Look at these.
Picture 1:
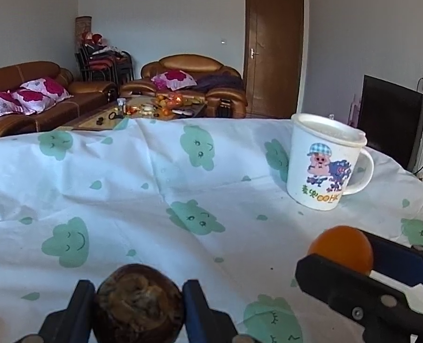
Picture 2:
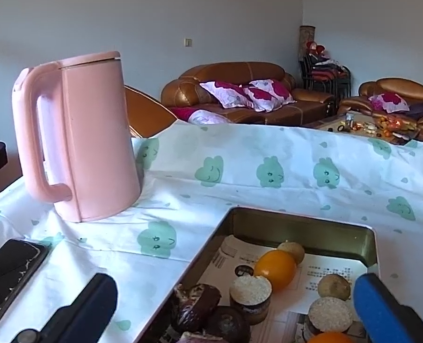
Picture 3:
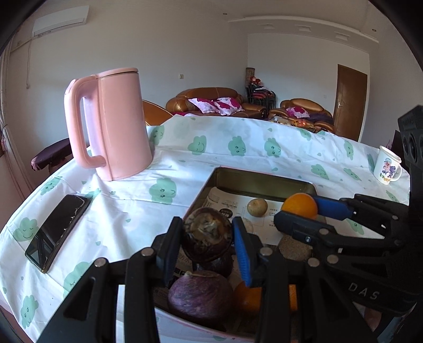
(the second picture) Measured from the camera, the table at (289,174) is 44.8 centimetres away.
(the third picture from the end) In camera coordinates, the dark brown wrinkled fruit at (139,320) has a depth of 9.0 centimetres.
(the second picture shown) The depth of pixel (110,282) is 9.7 centimetres.
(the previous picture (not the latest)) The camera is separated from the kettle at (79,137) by 32.7 centimetres.
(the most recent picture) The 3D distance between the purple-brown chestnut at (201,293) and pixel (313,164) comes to 38.6 centimetres.
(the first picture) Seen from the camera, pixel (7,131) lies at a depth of 165.7 centimetres.
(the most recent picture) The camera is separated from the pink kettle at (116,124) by 24.9 centimetres.
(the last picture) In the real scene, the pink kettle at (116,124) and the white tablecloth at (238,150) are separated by 27.7 centimetres, point to point.
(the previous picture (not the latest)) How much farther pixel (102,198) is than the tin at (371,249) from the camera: 13.2 centimetres.
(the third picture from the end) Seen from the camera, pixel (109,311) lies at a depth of 9.0 centimetres.
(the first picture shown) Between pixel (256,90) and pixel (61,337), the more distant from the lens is pixel (256,90).
